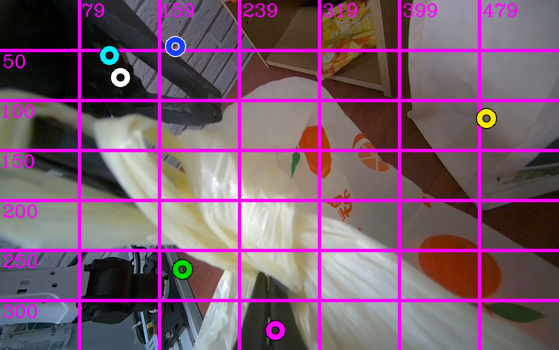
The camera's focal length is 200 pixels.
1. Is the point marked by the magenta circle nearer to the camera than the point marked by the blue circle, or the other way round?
In the comparison between the point marked by the blue circle and the point marked by the magenta circle, the closer to the camera is the point marked by the magenta circle.
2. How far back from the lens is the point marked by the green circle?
The camera sees the point marked by the green circle at a depth of 16.5 inches.
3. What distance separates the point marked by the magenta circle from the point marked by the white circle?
Taking depth into account, the point marked by the magenta circle and the point marked by the white circle are 4.9 inches apart.
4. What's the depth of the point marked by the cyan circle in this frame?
The distance between the camera and the point marked by the cyan circle comes out to 3.4 inches.
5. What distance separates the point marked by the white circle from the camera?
In camera coordinates, the point marked by the white circle has a depth of 3.9 inches.
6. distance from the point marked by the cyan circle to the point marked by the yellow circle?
The distance from the point marked by the cyan circle to the point marked by the yellow circle is 8.9 inches.
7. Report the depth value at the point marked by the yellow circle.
The estimated depth of the point marked by the yellow circle from the camera is 5.4 inches.
